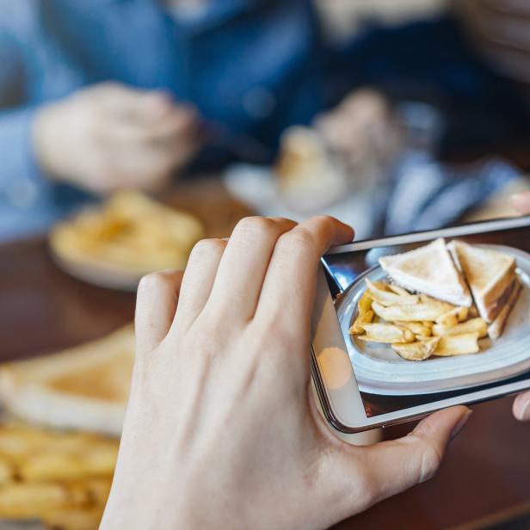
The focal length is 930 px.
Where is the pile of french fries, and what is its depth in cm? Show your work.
Location: (130, 234)
Opposite edges: (52, 234), (202, 234)
Apparent span = 202 − 52 = 150 px
Real span ≈ 19.0 cm
Distance = focal length × real span ÷ apparent span = 930 × 19.0 ÷ 150 = 117.8 cm
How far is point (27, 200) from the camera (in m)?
1.644
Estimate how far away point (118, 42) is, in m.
1.702
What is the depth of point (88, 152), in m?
1.533
